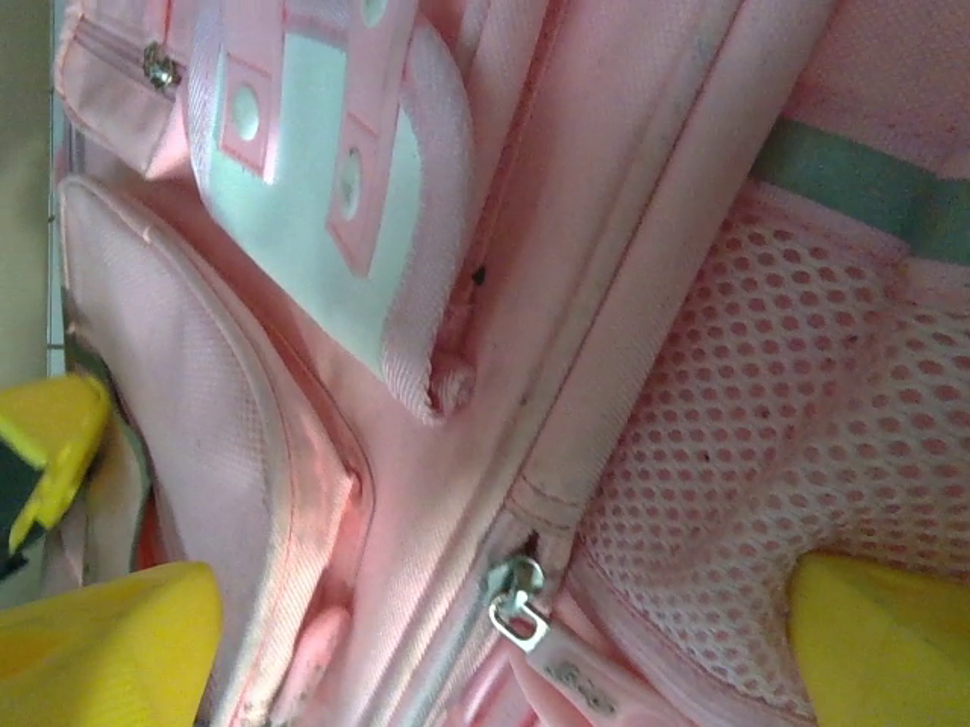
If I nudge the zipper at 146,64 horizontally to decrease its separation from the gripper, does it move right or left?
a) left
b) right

b

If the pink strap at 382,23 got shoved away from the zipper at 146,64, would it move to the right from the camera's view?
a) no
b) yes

b

